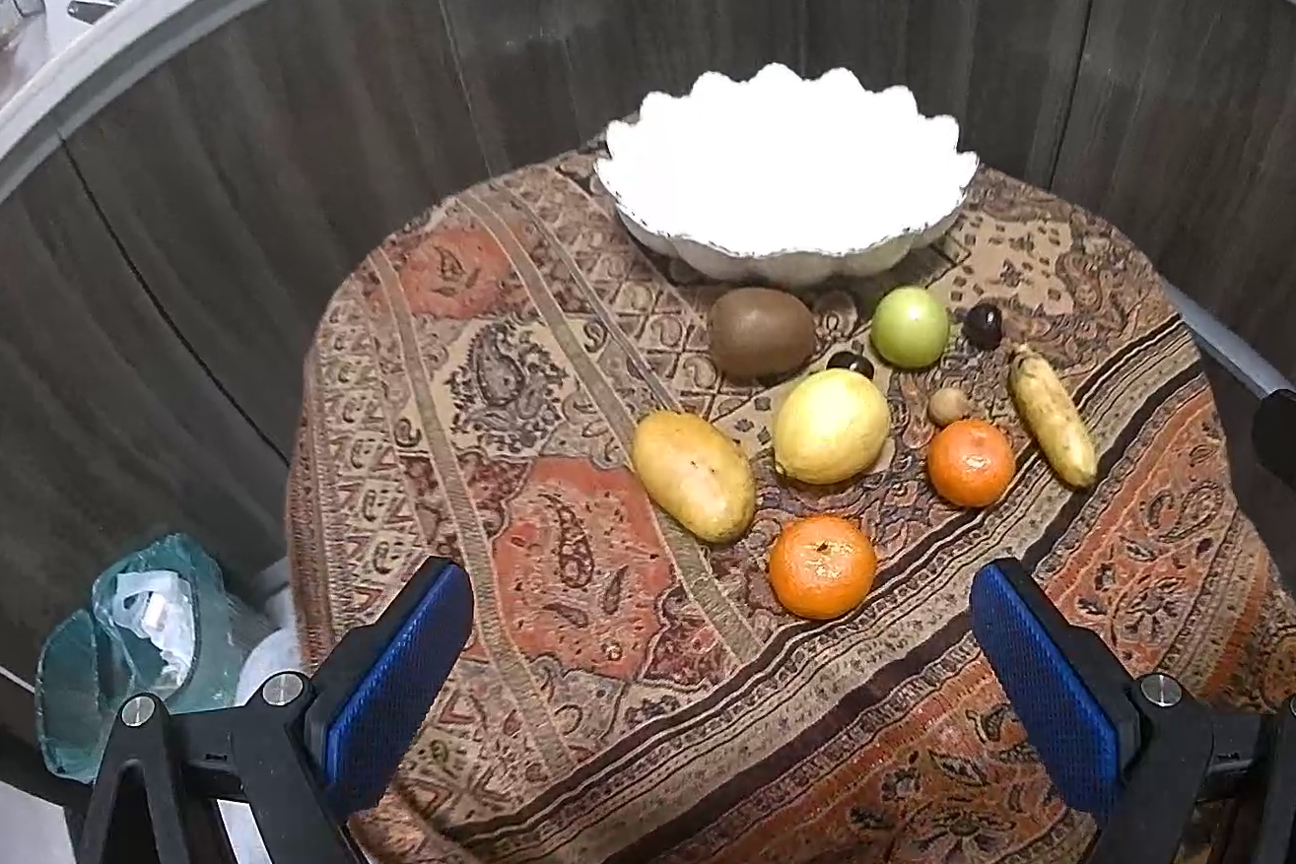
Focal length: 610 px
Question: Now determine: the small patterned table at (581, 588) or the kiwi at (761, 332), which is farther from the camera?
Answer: kiwi

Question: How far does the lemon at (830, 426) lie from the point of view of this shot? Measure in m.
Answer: 0.284

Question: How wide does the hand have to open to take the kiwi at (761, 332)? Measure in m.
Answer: 0.062

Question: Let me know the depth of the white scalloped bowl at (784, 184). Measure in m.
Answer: 0.495

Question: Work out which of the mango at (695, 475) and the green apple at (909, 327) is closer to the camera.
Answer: mango

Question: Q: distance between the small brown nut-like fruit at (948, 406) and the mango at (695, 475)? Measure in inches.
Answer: 5.8

